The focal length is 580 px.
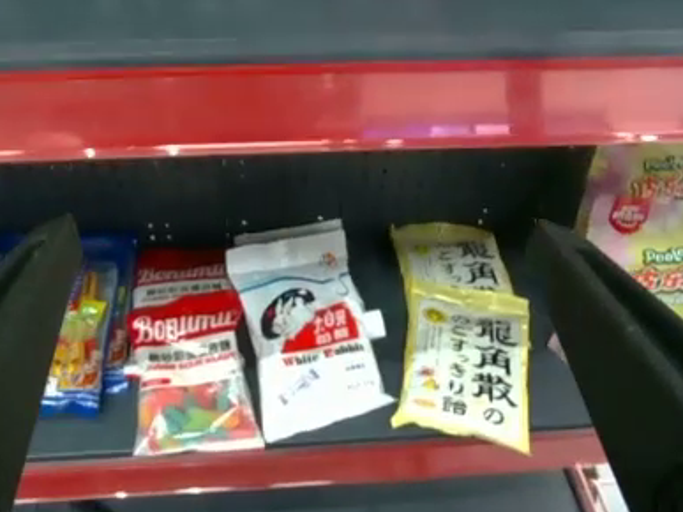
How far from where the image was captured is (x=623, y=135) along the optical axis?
302mm

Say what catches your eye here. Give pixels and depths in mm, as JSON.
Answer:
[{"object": "snack bags", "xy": [292, 334], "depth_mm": 614}]

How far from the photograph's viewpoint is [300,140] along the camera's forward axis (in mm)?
272

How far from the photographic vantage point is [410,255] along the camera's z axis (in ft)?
2.457

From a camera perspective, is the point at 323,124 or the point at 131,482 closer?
the point at 323,124

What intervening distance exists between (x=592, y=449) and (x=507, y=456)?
0.093 meters

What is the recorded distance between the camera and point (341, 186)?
0.726m

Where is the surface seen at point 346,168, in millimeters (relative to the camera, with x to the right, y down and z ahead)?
(4, -105, 707)

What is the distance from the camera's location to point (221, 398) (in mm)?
574

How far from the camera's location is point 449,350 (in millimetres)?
645

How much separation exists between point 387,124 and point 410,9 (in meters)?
0.071

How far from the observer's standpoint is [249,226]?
743 mm

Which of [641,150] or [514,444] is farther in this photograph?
[641,150]

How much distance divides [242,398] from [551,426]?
32.1cm

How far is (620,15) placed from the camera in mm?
313

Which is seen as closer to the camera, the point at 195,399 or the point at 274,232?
the point at 195,399

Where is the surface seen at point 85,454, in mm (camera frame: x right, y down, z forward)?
(-250, 195, 534)

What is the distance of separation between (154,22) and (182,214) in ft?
1.472
